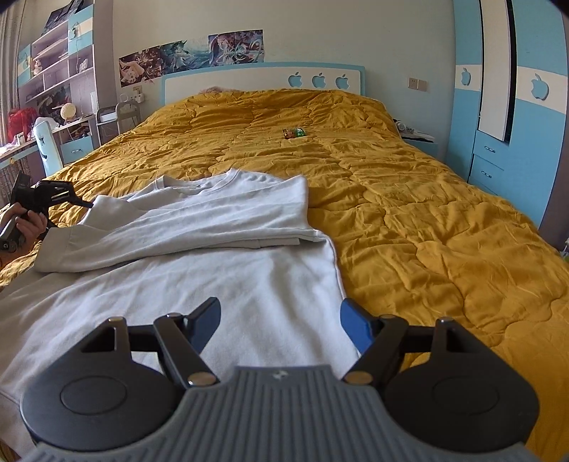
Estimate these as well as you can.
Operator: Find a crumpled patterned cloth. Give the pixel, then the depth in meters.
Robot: I can't see the crumpled patterned cloth here.
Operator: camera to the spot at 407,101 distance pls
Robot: 1.69 m
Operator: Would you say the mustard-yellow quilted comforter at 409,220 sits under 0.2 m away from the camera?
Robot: No
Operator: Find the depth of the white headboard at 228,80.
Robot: 1.64 m
